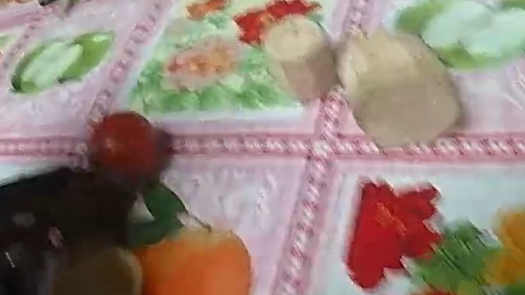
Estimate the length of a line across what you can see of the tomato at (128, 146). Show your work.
Real span ≈ 2.7 cm
Endpoints: (111, 176), (145, 118)
Apparent span = √((145 - 111)² + (176 - 118)²) = 67 px
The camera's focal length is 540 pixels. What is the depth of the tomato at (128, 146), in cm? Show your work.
Distance from the camera = focal length · real span / apparent span = 540 · 2.7 / 67 = 21.8 cm
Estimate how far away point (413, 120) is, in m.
0.177
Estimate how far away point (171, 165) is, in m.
0.216
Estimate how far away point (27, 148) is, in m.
0.253
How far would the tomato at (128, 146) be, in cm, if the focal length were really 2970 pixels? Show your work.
Distance from the camera = focal length · real span / apparent span = 2970 · 2.7 / 67 = 119.7 cm
